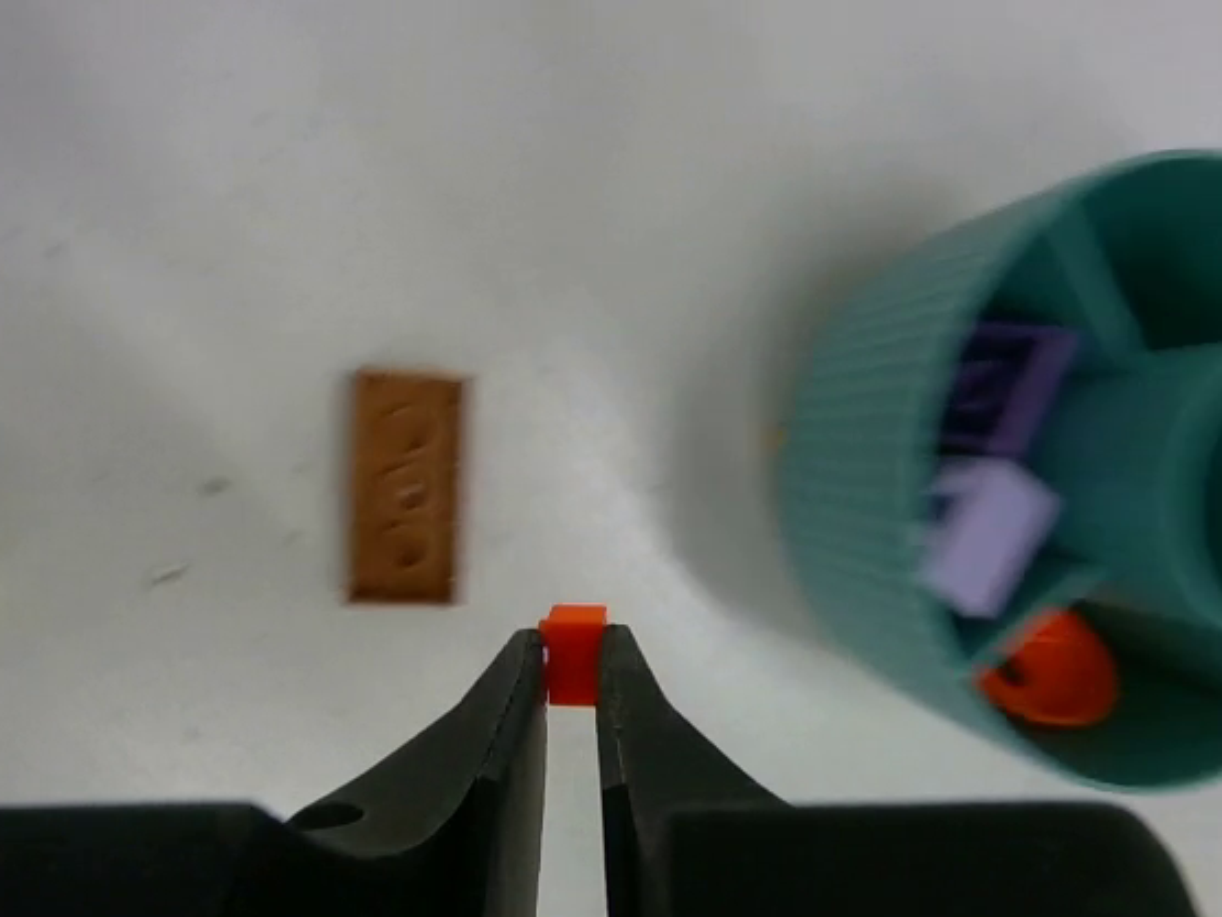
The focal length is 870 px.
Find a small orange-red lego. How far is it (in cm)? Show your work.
Location: (574, 627)
Edges: (573, 605), (573, 704)
Span in pixels = 704 - 605 = 99 px
Actual span ≈ 1.6 cm
Depth = focal length * actual span / span in pixels = 870 * 1.6 / 99 = 14.1 cm
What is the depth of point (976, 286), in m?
0.178
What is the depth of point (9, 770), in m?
0.229
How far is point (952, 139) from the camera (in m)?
0.278
